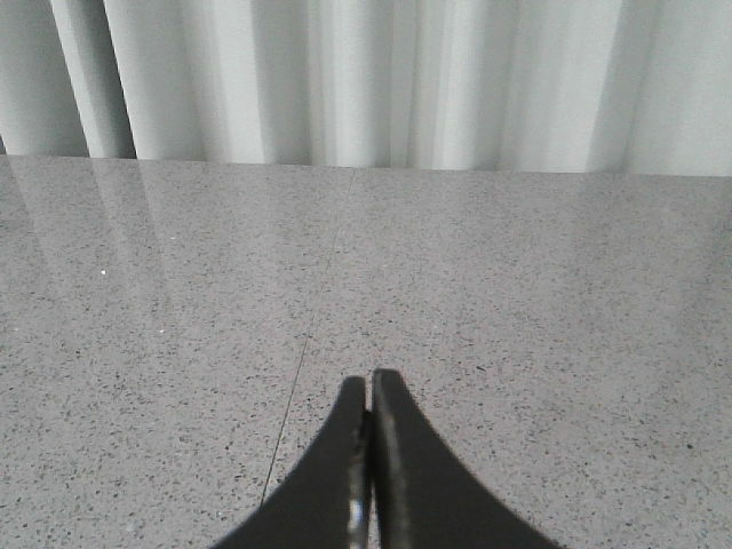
**Which has the lower depth value, the point at (494, 256) or the point at (447, 30)?
[A] the point at (447, 30) [B] the point at (494, 256)**
[B]

**Let me know the depth of the point at (249, 431).
[A] 33.8 centimetres [B] 70.3 centimetres**
[A]

**What's the depth to the point at (227, 509)?
[A] 55.2 centimetres [B] 29.4 centimetres [C] 103.7 centimetres**
[B]

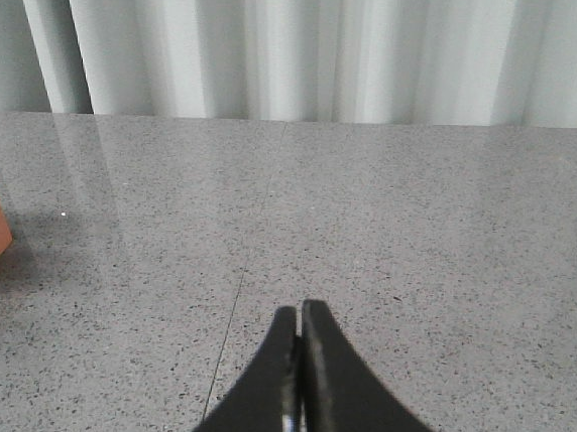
**Which has the lower depth value, the point at (502, 333) or the point at (163, 46)?
[A] the point at (163, 46) [B] the point at (502, 333)**
[B]

**Let me know the depth of the point at (291, 308).
[A] 6.2 centimetres [B] 19.1 centimetres [C] 10.9 centimetres [D] 3.6 centimetres**
[C]

**What's the depth to the point at (91, 313)?
[A] 19.9 centimetres [B] 5.6 centimetres [C] 37.3 centimetres [D] 10.6 centimetres**
[C]

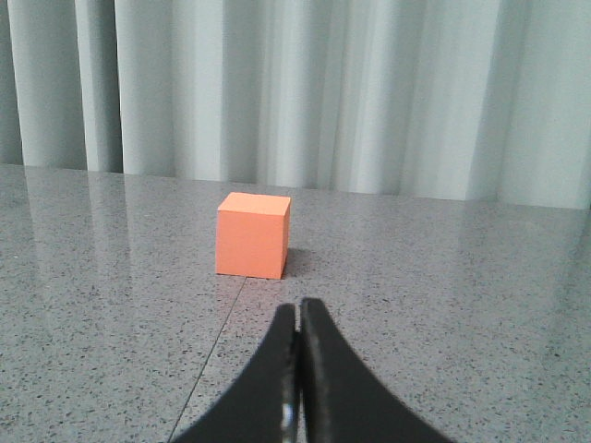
**Let me know the depth of the point at (59, 111).
[A] 211.2 centimetres [B] 106.9 centimetres [C] 76.0 centimetres [D] 150.2 centimetres**
[C]

**What's the depth to the point at (300, 158)?
[A] 73.1 centimetres [B] 117.7 centimetres [C] 45.4 centimetres [D] 28.2 centimetres**
[A]

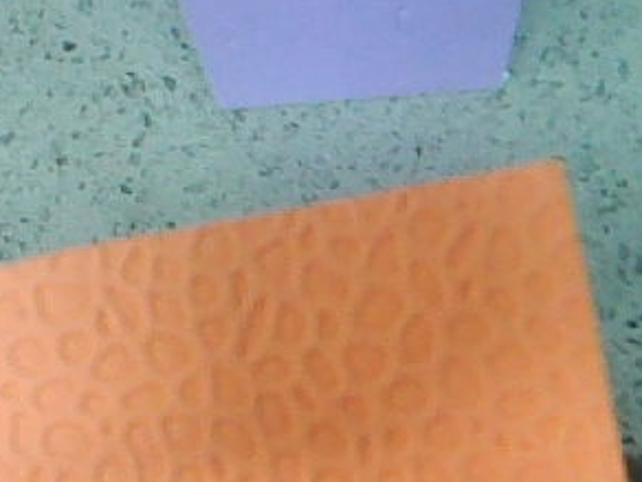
**Let me know the depth of the point at (148, 12).
[A] 15.7 centimetres [B] 54.8 centimetres [C] 23.8 centimetres [D] 36.1 centimetres**
[C]

**What's the depth to the point at (537, 254)?
[A] 14.0 centimetres [B] 9.6 centimetres**
[B]

